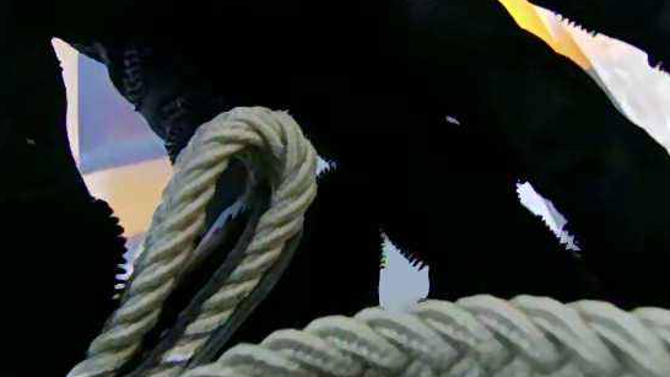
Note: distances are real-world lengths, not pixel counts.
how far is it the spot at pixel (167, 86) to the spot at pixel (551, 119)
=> about 7.2 centimetres
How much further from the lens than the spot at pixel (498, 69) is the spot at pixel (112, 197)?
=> about 44.7 centimetres
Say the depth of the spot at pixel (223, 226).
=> about 9.0 centimetres
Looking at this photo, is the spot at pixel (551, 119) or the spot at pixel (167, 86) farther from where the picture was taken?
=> the spot at pixel (167, 86)
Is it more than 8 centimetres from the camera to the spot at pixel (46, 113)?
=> yes
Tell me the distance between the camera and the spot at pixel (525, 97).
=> about 11.2 centimetres
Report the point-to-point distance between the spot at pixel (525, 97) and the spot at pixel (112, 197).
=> about 50.2 centimetres
